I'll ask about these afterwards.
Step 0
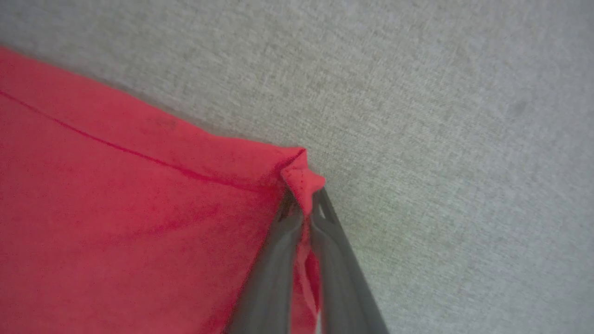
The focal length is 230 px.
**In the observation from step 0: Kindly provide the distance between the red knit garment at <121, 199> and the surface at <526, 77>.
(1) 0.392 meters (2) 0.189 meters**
2

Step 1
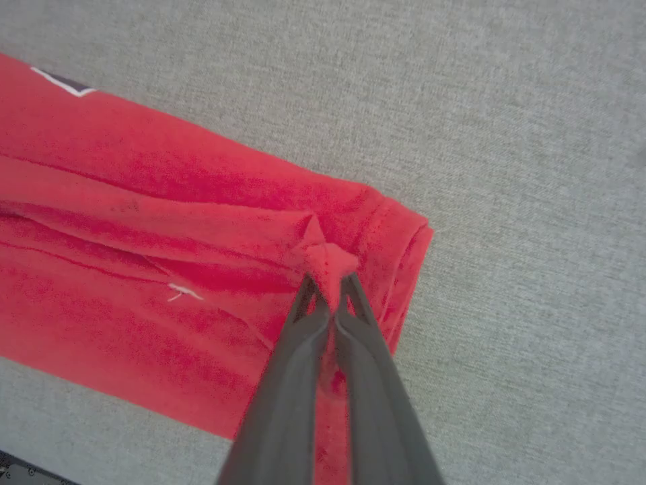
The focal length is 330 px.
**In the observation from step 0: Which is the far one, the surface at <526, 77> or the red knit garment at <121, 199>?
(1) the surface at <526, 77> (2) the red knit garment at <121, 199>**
1

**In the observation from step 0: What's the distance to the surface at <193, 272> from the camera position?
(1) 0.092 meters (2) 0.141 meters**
1

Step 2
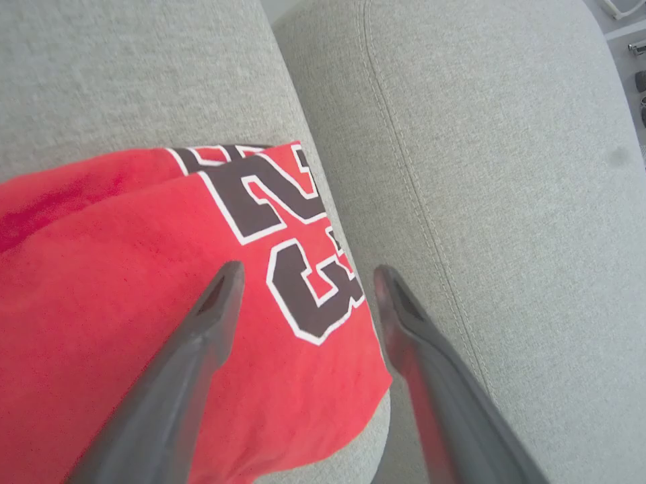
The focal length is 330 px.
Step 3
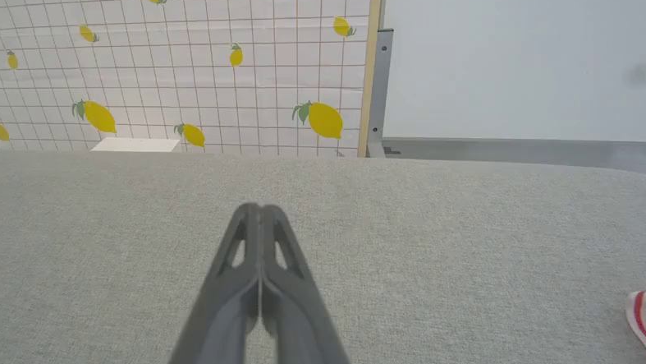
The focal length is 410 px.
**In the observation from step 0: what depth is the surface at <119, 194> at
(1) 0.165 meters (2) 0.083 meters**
2

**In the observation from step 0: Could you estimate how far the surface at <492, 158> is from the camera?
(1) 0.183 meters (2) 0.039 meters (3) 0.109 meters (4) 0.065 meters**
3

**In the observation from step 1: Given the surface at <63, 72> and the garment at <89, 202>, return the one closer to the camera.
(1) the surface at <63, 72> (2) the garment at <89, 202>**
2

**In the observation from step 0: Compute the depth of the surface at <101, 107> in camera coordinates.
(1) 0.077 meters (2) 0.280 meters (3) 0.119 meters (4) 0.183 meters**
1

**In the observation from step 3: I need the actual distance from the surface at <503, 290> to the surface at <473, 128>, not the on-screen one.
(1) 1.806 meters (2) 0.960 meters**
2

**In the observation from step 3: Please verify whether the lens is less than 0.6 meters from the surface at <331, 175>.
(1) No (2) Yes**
2

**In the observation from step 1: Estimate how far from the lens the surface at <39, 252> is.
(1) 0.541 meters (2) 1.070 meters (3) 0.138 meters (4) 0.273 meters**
3

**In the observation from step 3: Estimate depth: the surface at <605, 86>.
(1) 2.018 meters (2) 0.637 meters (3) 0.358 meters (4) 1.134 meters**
4

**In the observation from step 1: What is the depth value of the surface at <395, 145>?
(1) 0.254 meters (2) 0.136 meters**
2

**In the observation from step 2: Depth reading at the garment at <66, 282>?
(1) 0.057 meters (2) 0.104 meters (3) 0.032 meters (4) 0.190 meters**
2

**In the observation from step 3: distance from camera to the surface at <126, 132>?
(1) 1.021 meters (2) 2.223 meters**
1

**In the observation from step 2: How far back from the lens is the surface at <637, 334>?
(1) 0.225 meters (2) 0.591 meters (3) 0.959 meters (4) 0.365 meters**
4

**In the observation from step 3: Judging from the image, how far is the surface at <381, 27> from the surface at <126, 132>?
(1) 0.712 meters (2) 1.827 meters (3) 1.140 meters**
1

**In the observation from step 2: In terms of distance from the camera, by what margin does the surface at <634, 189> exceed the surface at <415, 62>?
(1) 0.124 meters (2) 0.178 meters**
1

